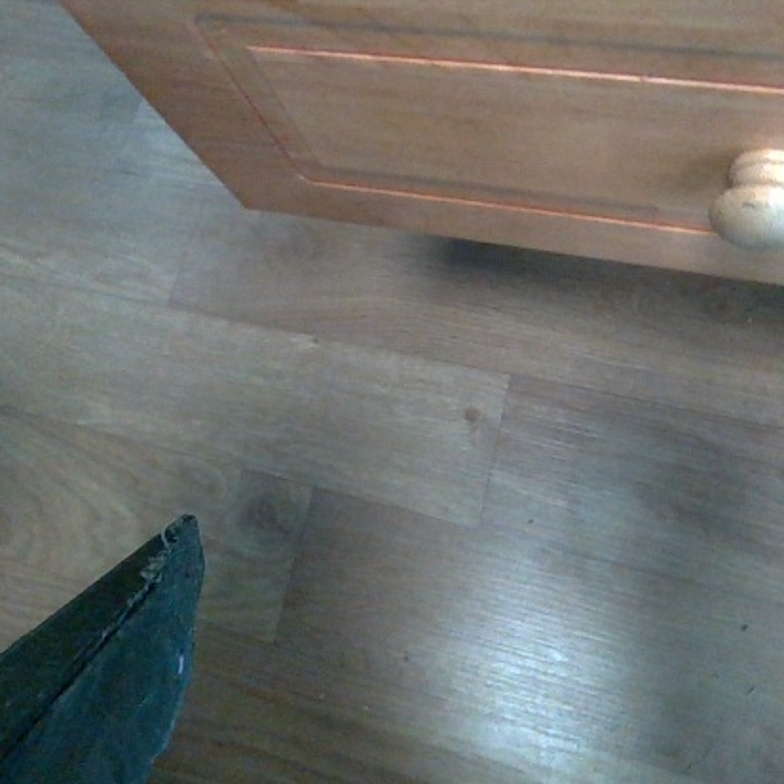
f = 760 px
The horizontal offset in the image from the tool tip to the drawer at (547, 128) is 2.0 cm right.
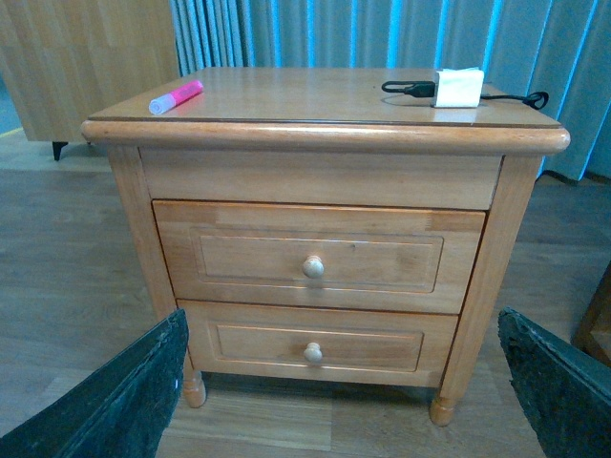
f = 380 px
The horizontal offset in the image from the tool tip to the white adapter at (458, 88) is 15.3 cm right.
